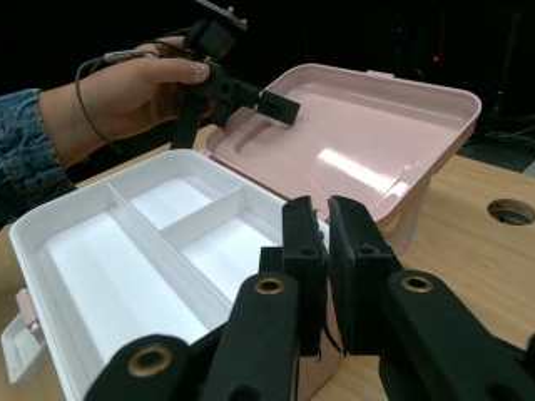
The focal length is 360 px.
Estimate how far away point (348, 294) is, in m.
0.07
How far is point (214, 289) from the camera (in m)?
0.21
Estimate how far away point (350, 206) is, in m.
0.10
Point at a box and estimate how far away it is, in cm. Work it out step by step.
Location: (136, 248)
Opposite edges: (34, 304), (477, 99)
Size in pixels = √((477 - 34)² + (304 - 99)²) = 488 px
Real size ≈ 34.7 cm
Depth = focal length × real size / size in pixels = 360 × 34.7 / 488 = 25.6 cm
